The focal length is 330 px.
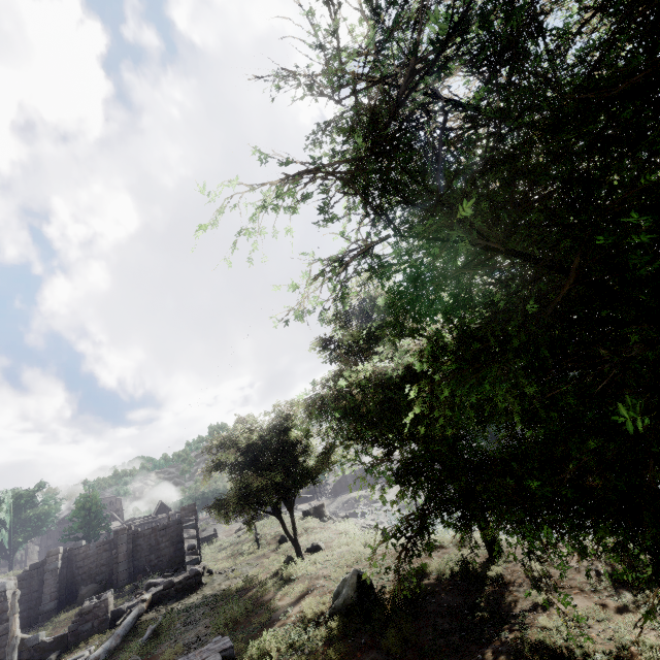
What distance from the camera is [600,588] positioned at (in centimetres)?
878

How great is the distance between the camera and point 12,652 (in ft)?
47.5

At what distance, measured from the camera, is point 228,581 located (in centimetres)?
1948

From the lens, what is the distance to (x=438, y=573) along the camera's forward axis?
12125 mm

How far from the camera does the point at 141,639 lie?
14.0m

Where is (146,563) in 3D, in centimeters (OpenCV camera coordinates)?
(-1467, 1872, 2645)

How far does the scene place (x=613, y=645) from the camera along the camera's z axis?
654 cm

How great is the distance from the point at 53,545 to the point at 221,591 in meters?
71.7

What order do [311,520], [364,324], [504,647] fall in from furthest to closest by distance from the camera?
[311,520] → [364,324] → [504,647]

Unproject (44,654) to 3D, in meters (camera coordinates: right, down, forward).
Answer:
(-14.20, 16.15, 16.44)

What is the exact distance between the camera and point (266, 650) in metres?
10.4

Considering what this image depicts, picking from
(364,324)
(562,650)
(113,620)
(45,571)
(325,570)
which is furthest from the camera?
(45,571)

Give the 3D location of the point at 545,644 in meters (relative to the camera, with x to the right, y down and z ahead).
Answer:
(4.67, 6.82, 7.17)

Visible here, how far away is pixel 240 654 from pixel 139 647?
618 centimetres

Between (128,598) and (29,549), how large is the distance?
87.1 m

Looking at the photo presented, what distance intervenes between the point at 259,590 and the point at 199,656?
10442mm

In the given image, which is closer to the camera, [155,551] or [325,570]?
[325,570]

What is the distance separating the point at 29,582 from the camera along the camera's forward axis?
23.9 meters

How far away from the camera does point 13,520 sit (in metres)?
48.8

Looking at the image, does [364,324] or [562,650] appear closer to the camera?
[562,650]

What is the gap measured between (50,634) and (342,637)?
69.7 feet

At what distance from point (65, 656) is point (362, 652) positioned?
1642cm

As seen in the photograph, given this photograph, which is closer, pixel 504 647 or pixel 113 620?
pixel 504 647
